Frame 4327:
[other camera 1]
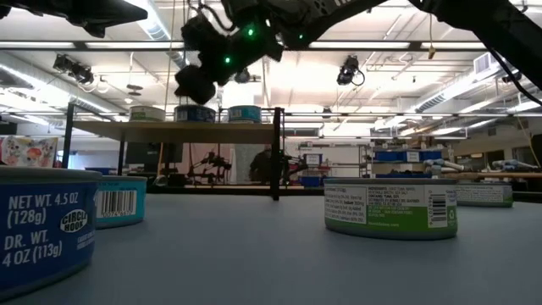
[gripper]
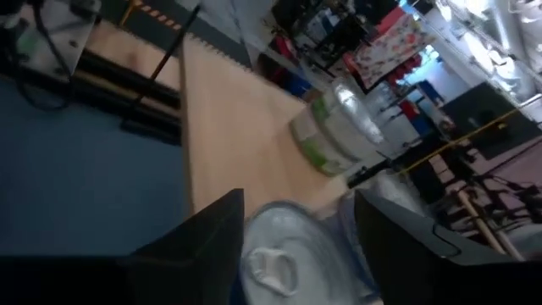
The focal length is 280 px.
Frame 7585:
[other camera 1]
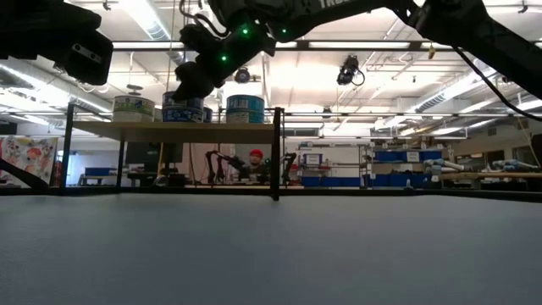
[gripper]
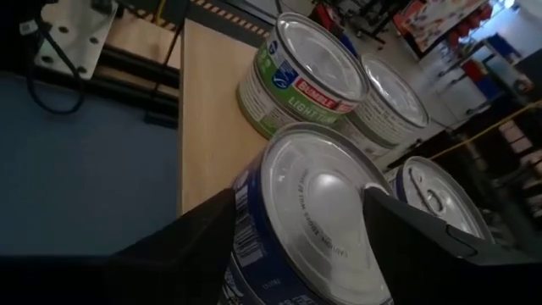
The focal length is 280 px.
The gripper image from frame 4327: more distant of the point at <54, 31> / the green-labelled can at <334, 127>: point at <54, 31>
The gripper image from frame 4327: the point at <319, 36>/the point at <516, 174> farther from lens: point at <319, 36>
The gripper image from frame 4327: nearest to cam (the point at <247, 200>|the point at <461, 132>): point at <247, 200>
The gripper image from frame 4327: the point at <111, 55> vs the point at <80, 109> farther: point at <111, 55>
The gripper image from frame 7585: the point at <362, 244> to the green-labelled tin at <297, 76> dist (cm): 10.9
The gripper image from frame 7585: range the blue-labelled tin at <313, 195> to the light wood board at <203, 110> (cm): 11.6
